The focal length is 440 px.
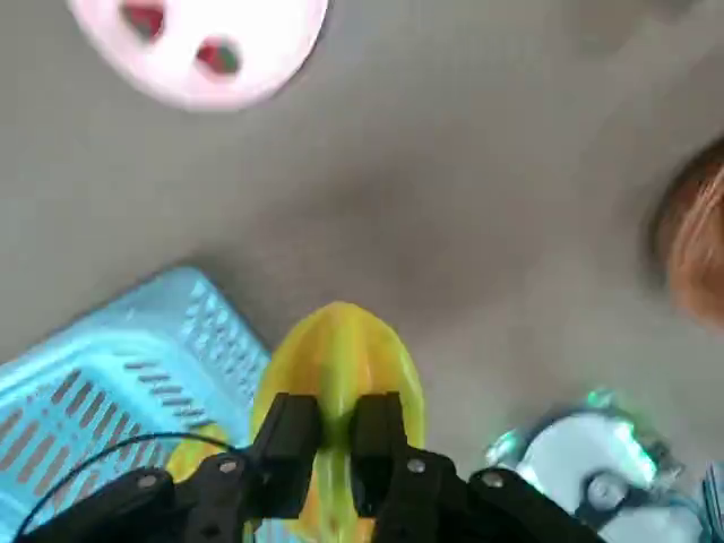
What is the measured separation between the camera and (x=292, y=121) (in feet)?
1.34

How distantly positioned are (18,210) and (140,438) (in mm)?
264

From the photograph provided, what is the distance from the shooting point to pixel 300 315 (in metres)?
0.50

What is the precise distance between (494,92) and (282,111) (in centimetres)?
20.5

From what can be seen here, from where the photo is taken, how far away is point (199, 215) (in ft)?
1.43

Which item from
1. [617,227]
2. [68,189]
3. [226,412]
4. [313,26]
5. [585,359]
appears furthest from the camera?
[585,359]

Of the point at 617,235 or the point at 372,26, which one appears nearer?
the point at 372,26

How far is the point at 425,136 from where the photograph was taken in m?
0.43

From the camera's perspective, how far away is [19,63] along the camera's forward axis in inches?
14.14

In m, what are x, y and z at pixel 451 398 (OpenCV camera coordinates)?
(0.117, 0.166, 0.593)

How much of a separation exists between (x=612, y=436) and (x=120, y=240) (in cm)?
67.8

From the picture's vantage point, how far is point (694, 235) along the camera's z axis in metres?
0.45

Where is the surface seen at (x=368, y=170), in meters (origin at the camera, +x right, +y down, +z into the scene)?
(0.003, -0.106, 0.439)

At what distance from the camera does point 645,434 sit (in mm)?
682

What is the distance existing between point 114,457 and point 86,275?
19.5 cm

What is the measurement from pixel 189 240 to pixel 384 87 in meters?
0.24

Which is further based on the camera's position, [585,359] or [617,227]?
[585,359]

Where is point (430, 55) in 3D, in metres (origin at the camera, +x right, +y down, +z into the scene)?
(0.060, -0.202, 0.400)

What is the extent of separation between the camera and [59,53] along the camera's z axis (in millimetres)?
360

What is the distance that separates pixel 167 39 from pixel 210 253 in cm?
19.8

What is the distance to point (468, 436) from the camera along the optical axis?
2.068 feet

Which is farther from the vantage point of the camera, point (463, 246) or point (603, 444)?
point (603, 444)

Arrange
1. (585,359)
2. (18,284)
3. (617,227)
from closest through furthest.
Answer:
(18,284) → (617,227) → (585,359)
